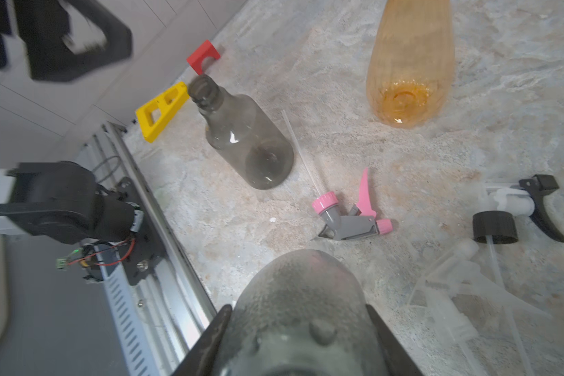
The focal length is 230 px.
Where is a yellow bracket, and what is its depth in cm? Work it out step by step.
Position in the image: (168, 103)
Edge pixels: (141, 130), (182, 81)
Apparent span = √((182 - 141)² + (130 - 81)²) = 64 px
True span ≈ 12.6 cm
Depth = focal length × true span / apparent span = 230 × 12.6 / 64 = 45.3 cm
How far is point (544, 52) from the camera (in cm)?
27.1
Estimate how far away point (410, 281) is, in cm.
24.1
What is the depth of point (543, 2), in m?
0.291
